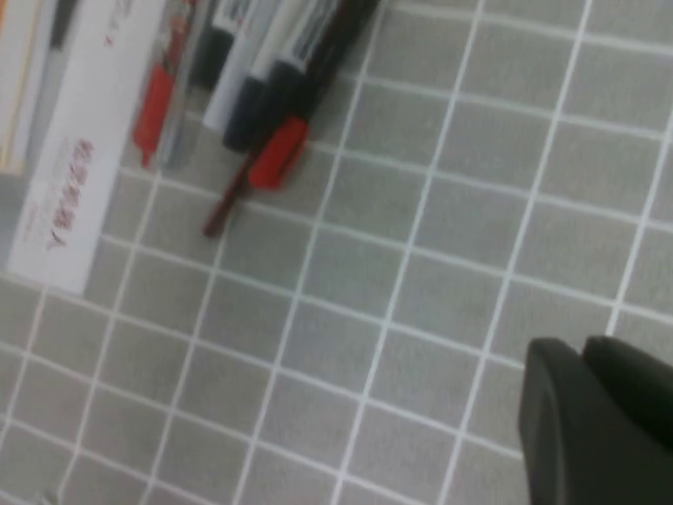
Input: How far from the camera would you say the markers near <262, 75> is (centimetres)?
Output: The camera is 32.4 cm from the markers near <262, 75>.
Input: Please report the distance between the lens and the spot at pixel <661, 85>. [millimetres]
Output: Depth: 283 mm.
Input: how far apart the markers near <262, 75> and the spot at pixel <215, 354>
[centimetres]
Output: Around 14.6 cm, point to point.
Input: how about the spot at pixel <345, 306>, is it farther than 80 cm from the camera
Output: No
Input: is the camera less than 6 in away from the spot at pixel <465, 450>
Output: No
